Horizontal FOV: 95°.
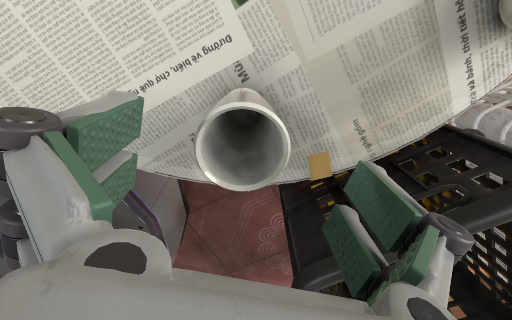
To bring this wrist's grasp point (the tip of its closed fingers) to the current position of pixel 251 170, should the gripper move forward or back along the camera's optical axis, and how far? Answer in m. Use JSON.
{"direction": "forward", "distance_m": 0.052}

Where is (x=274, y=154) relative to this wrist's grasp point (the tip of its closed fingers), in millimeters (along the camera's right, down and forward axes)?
(19, -11, 47)

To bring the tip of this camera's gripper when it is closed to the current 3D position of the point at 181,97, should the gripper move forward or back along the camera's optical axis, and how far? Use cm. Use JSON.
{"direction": "forward", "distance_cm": 11.4}

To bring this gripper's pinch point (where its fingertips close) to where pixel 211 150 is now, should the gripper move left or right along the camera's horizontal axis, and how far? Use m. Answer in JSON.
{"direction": "left", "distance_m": 0.028}

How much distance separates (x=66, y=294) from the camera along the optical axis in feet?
0.092

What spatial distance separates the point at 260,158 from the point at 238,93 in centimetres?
5.3

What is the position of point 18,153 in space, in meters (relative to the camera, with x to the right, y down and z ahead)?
(-0.058, -0.002, 0.057)

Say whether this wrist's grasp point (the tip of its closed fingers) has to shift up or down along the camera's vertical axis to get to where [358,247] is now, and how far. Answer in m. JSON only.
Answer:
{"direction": "down", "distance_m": 0.035}

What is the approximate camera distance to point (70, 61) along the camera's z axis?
22.4cm

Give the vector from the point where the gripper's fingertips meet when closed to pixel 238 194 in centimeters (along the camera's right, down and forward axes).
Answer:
(-4.9, 9.9, 59.8)

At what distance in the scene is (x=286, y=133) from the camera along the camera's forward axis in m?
0.146

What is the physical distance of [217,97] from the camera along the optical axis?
0.800 ft

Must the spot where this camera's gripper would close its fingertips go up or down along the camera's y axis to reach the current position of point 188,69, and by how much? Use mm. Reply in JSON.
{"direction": "up", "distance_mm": 95}

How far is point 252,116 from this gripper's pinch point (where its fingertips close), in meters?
0.132

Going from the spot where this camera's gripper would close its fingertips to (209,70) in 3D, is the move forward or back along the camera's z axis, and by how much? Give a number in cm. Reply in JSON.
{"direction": "forward", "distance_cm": 10.3}

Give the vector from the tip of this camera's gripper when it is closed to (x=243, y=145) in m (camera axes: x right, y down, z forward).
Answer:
(-0.006, -0.020, 0.091)

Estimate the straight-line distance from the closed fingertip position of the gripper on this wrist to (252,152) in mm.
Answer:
79

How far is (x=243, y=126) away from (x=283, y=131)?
115mm

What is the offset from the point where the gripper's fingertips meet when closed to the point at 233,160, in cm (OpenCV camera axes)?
(-1.3, -0.7, 6.5)

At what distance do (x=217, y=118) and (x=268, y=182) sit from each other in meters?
0.084
